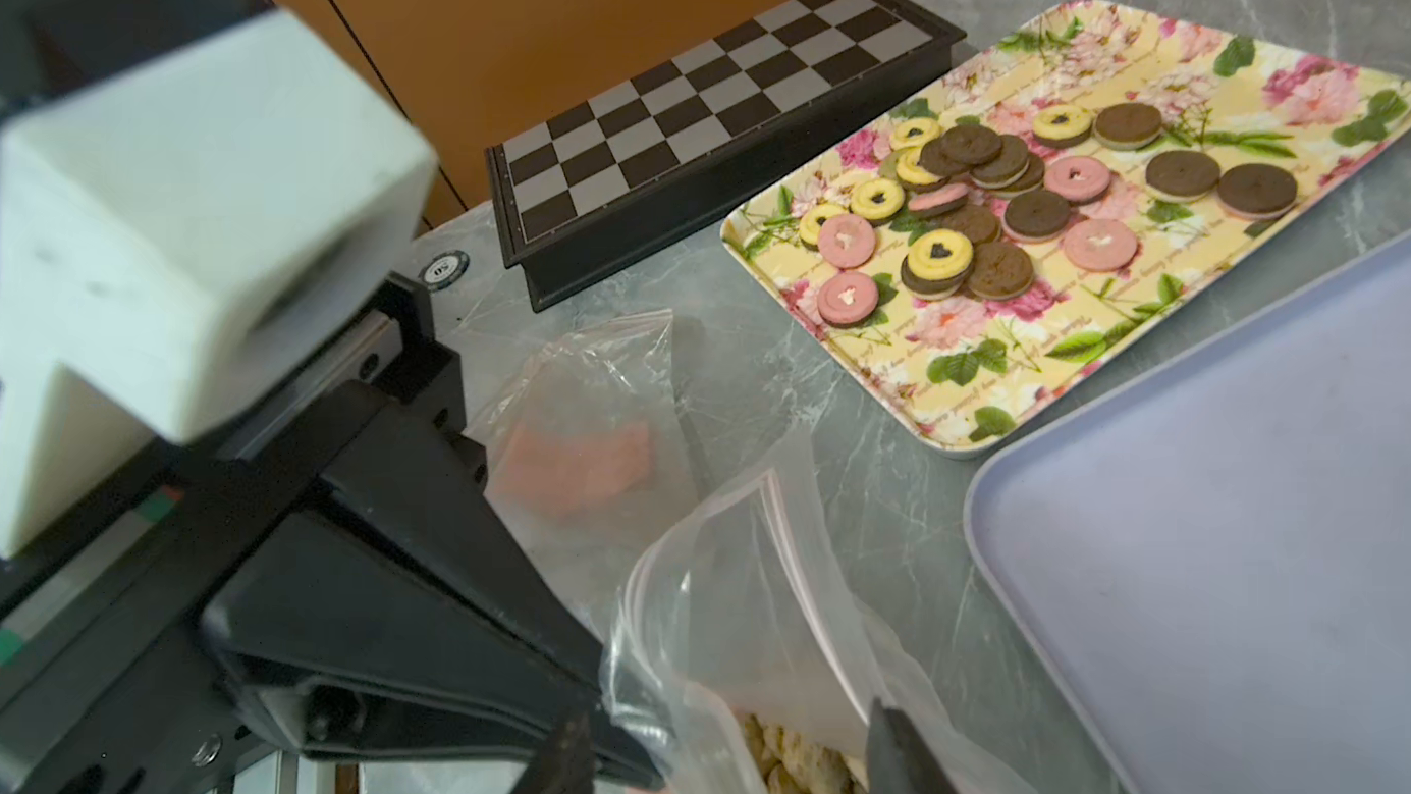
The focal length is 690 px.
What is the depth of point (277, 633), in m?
0.103
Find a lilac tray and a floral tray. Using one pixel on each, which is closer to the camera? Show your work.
Lilac tray: at (1354, 564), depth ~ 22.0 cm
Floral tray: at (967, 364), depth ~ 31.2 cm
Compare the depths: 22.0 < 31.2
Closer to the camera: lilac tray
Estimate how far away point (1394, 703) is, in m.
0.196
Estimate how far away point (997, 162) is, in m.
0.361
